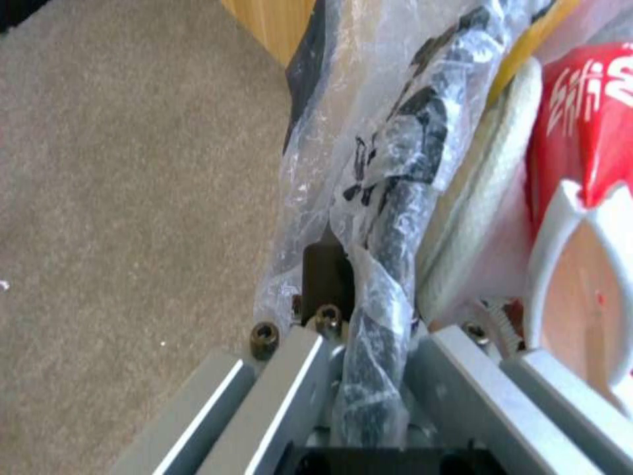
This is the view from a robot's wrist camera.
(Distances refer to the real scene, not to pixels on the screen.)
The distance separating pixel (104,386) and pixel (182,242) is roughly 14.9 centimetres.
The segment joining pixel (43,445) and pixel (29,402) has a length of 4.1 centimetres.
Between pixel (104,386) and pixel (238,178), the more distant from the lens is pixel (238,178).
The distance from the camera to pixel (103,84) comes out to 49.9 centimetres.
From the lens, pixel (29,402) is about 35.2 centimetres away.
From where the picture was taken, pixel (32,133) is about 46.7 centimetres away.
The straight-line distance between pixel (238,178) and pixel (32,133) is 31.0 centimetres.
